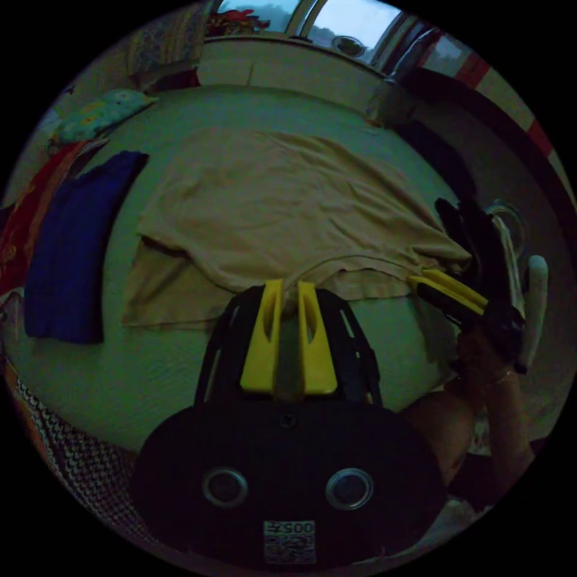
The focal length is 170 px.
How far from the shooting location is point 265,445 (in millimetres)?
40

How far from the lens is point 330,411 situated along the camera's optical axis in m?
0.05

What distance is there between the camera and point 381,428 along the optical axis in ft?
0.14

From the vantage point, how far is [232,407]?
0.05 m

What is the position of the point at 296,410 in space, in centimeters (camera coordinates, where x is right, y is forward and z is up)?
(0.2, 5.0, -4.0)

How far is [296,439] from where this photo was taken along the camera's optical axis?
4.2 centimetres

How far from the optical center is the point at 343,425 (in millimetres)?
45

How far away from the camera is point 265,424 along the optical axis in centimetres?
4.6

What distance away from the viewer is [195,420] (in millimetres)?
44

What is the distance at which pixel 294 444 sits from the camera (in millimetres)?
40

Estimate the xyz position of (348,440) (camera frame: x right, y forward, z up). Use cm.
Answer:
(1.8, 4.0, -4.7)
